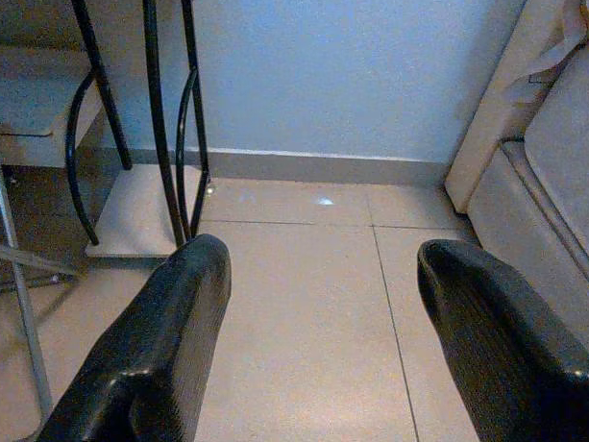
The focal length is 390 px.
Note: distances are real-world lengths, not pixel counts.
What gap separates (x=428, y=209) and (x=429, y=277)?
1046 millimetres

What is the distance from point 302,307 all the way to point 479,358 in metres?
0.812

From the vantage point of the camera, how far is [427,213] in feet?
3.523

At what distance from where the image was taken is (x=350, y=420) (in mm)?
720

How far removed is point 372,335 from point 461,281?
79.8cm

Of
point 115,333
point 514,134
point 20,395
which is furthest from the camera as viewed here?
point 514,134

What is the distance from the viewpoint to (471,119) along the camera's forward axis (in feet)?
3.391

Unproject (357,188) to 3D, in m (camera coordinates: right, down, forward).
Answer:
(0.182, -0.092, 1.136)

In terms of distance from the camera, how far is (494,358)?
68 millimetres

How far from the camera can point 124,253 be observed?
2.832ft

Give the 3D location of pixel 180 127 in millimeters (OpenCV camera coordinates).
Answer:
(-223, -181, 759)

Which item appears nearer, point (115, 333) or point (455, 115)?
point (115, 333)

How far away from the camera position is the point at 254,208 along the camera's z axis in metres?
1.059

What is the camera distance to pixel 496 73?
2.982 feet

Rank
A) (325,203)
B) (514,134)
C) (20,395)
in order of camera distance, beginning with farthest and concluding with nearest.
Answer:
1. (325,203)
2. (514,134)
3. (20,395)

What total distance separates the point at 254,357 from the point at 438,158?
2.461 ft

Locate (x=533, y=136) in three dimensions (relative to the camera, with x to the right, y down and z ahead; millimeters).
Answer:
(504, -177, 825)

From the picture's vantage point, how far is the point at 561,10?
69.0cm

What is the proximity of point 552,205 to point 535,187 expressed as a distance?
2.35 inches

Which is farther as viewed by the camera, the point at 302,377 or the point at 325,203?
the point at 325,203

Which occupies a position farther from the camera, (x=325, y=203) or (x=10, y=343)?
(x=325, y=203)

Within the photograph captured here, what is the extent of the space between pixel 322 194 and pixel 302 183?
2.95 inches

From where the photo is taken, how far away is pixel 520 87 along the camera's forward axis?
819 mm
